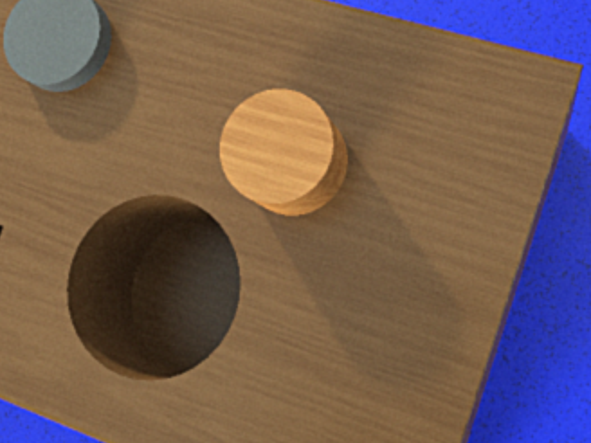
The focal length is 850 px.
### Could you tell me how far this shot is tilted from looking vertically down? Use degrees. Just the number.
17

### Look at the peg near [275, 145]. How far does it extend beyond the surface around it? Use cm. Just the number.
2.0

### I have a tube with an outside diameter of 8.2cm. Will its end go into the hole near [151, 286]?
No.

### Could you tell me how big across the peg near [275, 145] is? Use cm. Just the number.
3.1

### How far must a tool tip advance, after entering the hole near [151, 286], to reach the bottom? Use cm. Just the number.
4.3

